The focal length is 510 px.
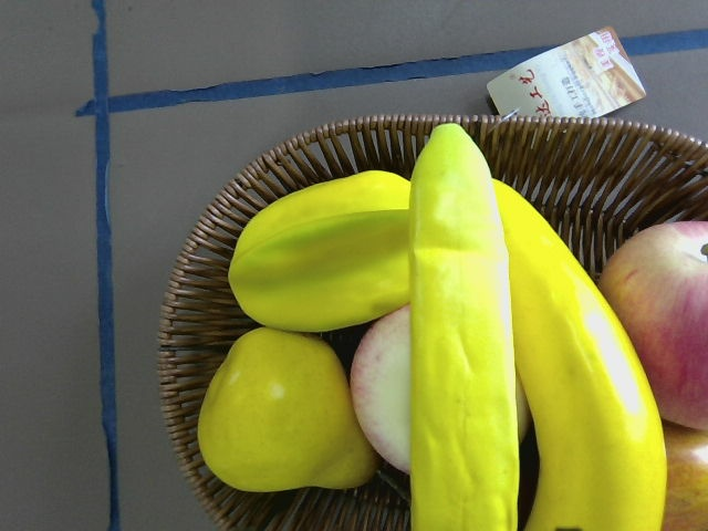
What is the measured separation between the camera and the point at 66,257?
0.313 meters

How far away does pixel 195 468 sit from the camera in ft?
0.834

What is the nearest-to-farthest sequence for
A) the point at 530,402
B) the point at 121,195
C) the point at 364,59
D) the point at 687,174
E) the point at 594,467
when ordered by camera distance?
the point at 594,467 → the point at 530,402 → the point at 687,174 → the point at 364,59 → the point at 121,195

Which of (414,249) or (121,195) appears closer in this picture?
(414,249)

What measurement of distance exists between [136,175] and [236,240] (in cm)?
9.1

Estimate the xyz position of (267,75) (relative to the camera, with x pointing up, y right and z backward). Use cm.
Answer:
(10.9, -5.1, -29.7)

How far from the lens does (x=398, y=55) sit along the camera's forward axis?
0.286 m

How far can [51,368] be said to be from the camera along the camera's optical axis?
0.314 meters

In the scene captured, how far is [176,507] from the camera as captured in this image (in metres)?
0.299

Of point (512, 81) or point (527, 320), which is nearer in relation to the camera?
point (527, 320)

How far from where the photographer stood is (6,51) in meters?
0.323

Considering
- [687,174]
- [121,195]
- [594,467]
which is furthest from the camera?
[121,195]

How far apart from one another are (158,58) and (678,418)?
0.325m

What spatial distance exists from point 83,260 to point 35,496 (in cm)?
14.8

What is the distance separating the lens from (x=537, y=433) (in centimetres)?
19.3

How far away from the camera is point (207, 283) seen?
0.865ft

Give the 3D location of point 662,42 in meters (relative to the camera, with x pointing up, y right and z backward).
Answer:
(0.116, 0.160, -0.266)

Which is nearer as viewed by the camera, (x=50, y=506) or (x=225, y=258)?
(x=225, y=258)

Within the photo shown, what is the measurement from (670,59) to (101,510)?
0.409 meters

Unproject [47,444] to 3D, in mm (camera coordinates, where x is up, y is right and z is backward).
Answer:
(-111, -189, -313)

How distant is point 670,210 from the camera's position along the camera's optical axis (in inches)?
9.62

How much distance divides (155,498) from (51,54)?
27.9cm
